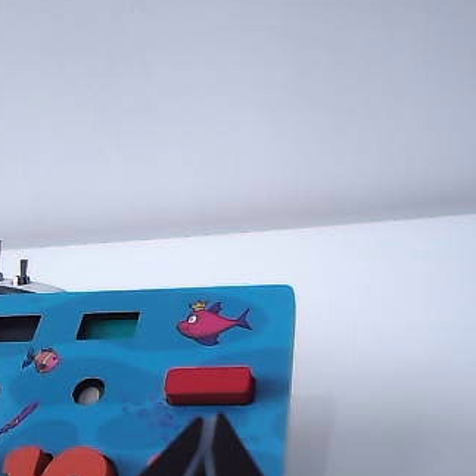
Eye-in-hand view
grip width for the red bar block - 1.4 cm
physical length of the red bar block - 3.3 cm
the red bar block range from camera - 24.3 cm
